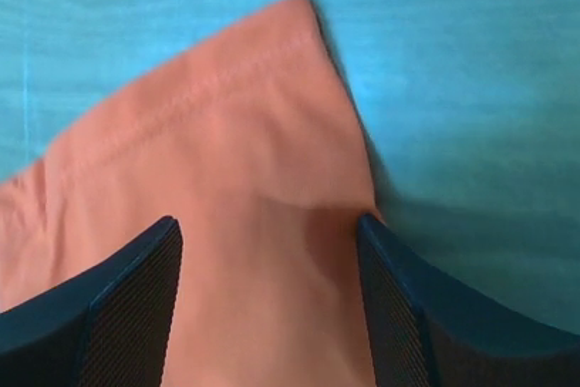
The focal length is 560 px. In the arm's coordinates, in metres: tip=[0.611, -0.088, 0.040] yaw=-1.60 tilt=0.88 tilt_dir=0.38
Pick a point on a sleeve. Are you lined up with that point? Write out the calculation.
Sleeve: at (242, 238)
Where the gripper would land if it went straight down: (292, 218)
Gap right in the picture ≈ -0.018 m
Gap up in the picture ≈ -0.008 m
Picture right, in the arm's axes = (cos(yaw), sin(yaw)) = (cos(-1.60), sin(-1.60)) = (-0.029, -1.000)
Picture up, in the arm's axes = (-sin(yaw), cos(yaw)) = (1.000, -0.029)
Move = gap right × picture right + gap up × picture up = -0.018 × (-0.029, -1.000) + (-0.008) × (1.000, -0.029) = (-0.007, 0.018) m
Goal = tip + move = (0.611, -0.088) + (-0.007, 0.018) = (0.604, -0.070) m
Distance to move = √((-0.007)² + 0.018²) = 0.019 m
Lined up (within 0.02 m)? 0.019 < 0.02, so yes
